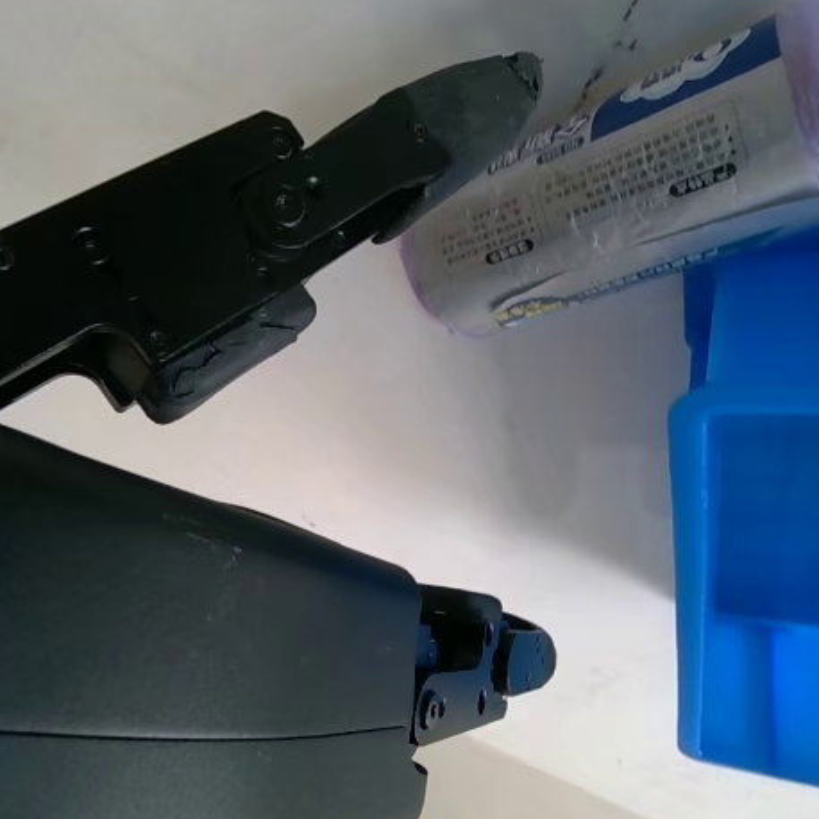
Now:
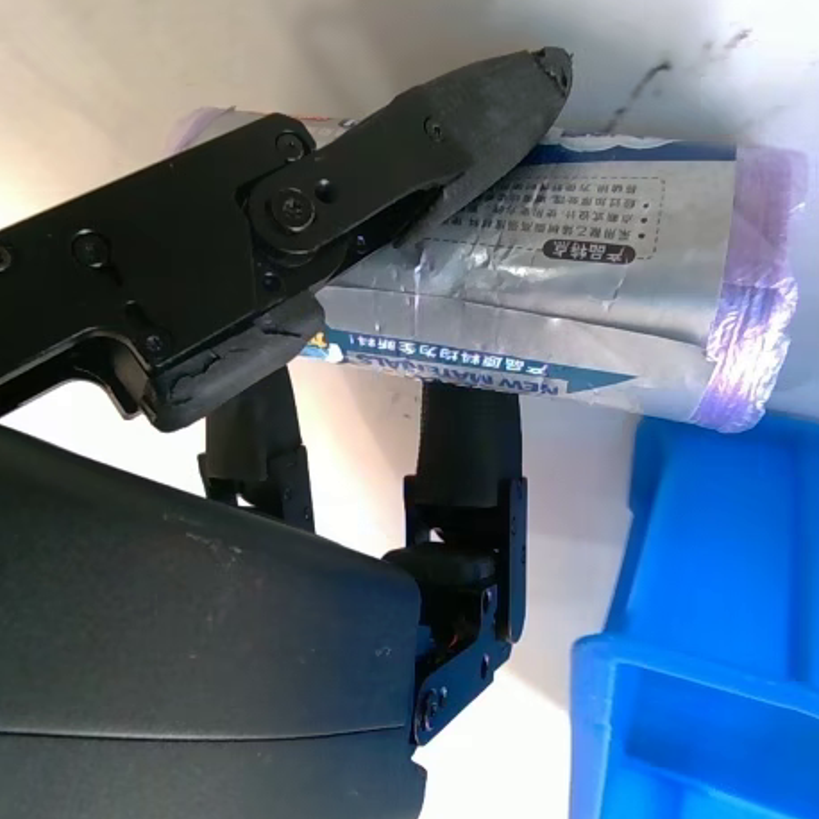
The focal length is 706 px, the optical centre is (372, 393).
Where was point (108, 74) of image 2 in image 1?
[192, 42]
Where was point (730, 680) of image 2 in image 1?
[776, 397]
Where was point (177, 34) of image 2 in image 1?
out of view
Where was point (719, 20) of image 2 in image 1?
out of view
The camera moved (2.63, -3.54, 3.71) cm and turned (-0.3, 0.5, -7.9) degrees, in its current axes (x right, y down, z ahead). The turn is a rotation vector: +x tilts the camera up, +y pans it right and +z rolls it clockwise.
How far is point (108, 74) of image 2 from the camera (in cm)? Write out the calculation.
Match in image 1: (192, 42)
Lens distortion: small
With the camera's turn undone = (192, 42) rotated by (0.3, -0.5, 7.9) degrees = (235, 15)
Disparity in x = 235 − 108 = 127 px
Pixels from centre = 235 − 372 = -137 px
Depth = (focal length × move right − pixels from centre × move ahead) ÷ disparity = (706 × 2.63 − (-137) × 3.71) ÷ 127 = (1856.78 − (-508.27)) ÷ 127 = 2365.05 ÷ 127 = 18.6 cm
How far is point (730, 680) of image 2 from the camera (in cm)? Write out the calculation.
Match in image 1: (776, 397)
Lens distortion: small
With the camera's turn undone = (776, 397) rotated by (0.3, -0.5, 7.9) degrees = (764, 448)
Disparity in y = 448 − 680 = -232 px
Pixels from centre = 448 − 393 = 55 px
Depth = (focal length × move down − pixels from centre × move ahead) ÷ disparity = (706 × (-3.54) − 55 × 3.71) ÷ (-232) = (-2499.24 − 204.05) ÷ (-232) = -2703.29 ÷ (-232) = 11.7 cm
